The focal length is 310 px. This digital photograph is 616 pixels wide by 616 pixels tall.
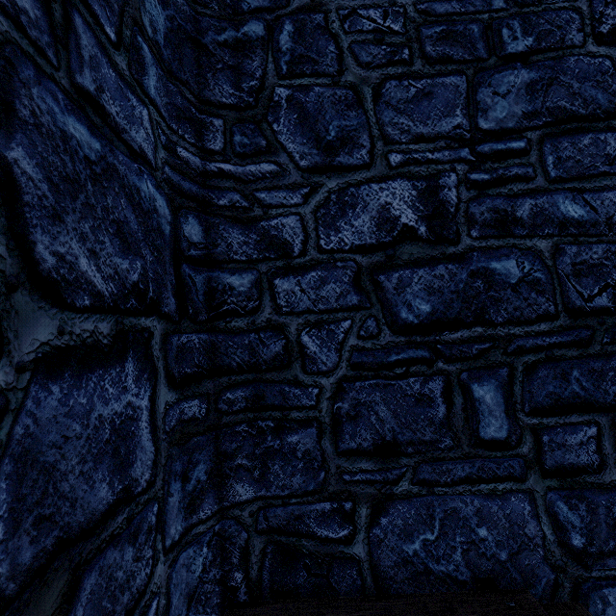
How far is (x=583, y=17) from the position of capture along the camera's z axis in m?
2.48

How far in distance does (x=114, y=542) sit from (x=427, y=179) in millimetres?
2799

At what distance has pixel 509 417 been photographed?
2182 millimetres

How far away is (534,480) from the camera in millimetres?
2133

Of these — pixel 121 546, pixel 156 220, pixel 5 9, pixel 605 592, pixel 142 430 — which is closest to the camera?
pixel 5 9

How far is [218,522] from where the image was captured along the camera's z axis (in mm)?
2023

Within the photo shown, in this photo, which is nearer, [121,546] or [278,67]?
[121,546]

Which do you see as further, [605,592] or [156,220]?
[605,592]

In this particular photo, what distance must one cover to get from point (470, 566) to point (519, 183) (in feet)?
9.08

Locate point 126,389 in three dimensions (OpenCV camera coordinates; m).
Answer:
(-0.80, 0.36, 1.36)

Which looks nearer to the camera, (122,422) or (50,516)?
(50,516)

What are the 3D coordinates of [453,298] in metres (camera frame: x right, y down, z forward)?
(1.08, -0.07, 2.28)

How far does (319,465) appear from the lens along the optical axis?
2.18 metres

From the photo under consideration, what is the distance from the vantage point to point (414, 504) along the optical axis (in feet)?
7.02

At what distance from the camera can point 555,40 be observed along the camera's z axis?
2.46 m

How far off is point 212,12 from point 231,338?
2.65 m

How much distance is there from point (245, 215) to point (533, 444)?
8.74ft

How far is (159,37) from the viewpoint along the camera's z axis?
2014 millimetres

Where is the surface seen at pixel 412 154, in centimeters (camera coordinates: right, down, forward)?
(81, -120, 240)

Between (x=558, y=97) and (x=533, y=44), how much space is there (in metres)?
0.49

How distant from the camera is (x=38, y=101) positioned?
1027 mm

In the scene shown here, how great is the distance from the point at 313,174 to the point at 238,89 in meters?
0.95

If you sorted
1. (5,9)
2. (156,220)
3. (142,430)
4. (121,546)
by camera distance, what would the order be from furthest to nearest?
(156,220)
(142,430)
(121,546)
(5,9)
